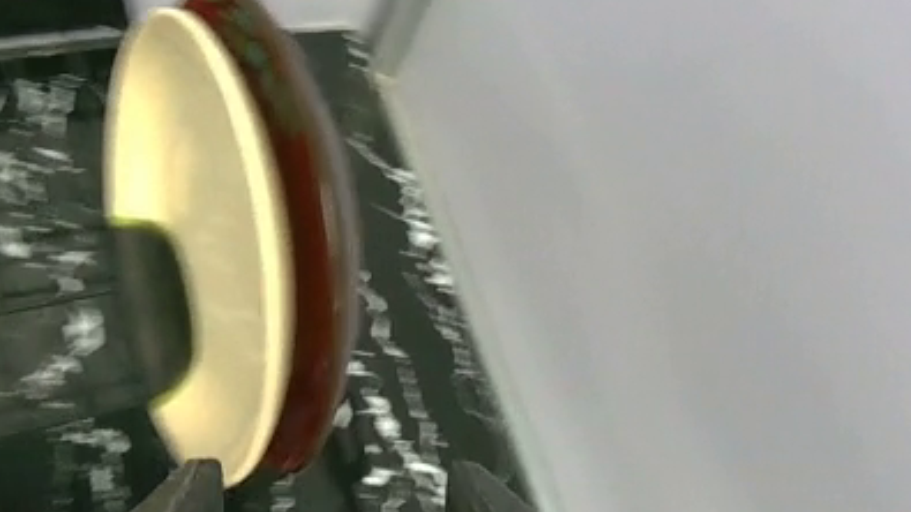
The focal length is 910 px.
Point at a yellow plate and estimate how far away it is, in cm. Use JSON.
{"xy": [190, 167], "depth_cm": 31.5}
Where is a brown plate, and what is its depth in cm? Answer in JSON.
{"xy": [303, 134], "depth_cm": 22.5}
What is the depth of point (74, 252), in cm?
57.4
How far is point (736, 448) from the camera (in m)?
0.462
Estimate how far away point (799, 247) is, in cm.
40.2
